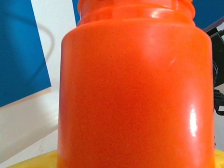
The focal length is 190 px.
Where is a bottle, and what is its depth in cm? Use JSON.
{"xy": [136, 104], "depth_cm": 5.5}
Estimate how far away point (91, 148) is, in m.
0.056
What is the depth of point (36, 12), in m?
0.477
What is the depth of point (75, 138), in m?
0.059
